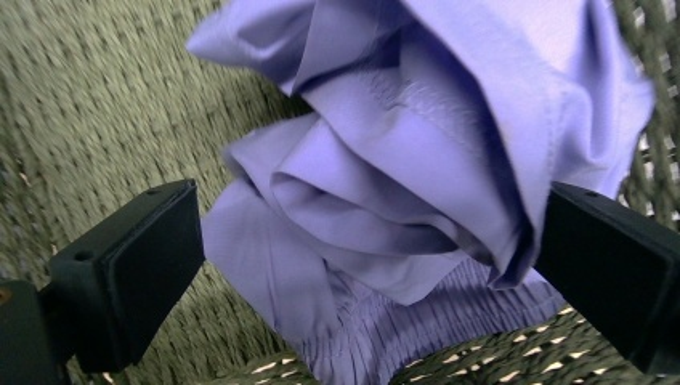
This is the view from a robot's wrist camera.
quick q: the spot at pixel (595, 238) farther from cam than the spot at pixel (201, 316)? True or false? False
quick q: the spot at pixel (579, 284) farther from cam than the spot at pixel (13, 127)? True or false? False
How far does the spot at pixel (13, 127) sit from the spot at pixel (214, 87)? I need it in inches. Straight line: 4.0 inches.
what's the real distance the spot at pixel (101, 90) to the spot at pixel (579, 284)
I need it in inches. About 8.4 inches apart.
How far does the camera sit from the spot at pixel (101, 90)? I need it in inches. The camera is 6.9 inches from the spot at pixel (101, 90).
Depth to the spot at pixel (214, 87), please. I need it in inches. Looks like 7.0 inches.
